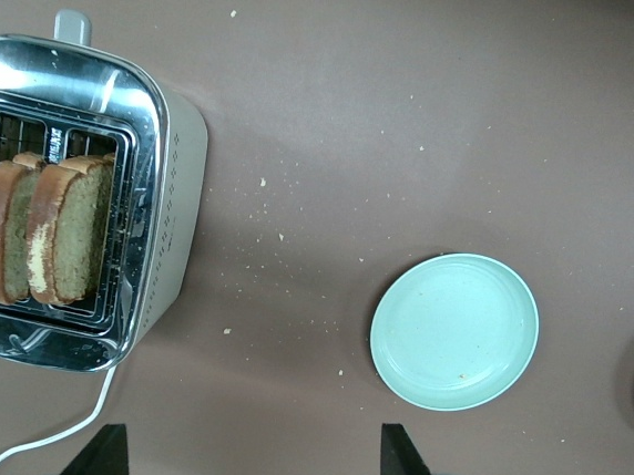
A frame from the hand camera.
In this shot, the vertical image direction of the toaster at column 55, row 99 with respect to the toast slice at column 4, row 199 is up.
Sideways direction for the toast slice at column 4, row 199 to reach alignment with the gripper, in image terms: right.
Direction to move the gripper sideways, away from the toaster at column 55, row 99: right.
